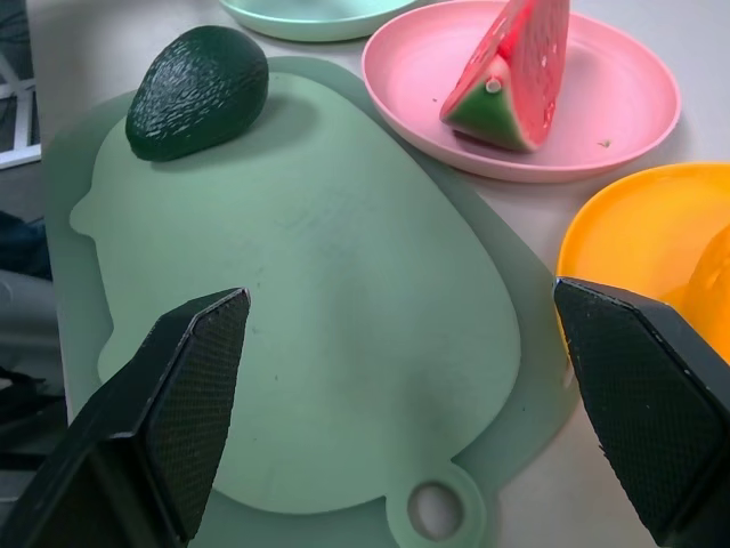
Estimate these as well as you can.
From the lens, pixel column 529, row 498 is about 160 millimeters away.
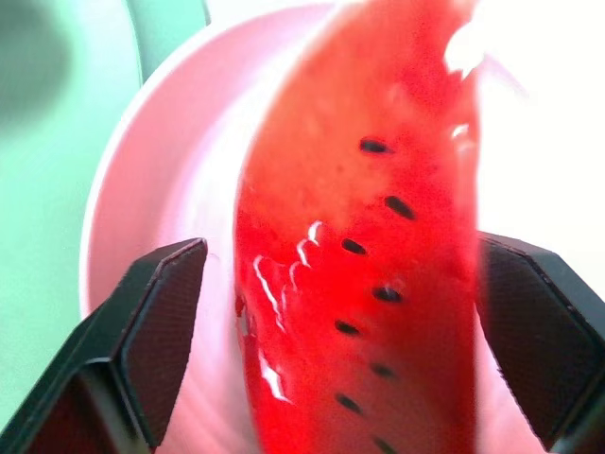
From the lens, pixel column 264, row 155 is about 89 millimeters away.
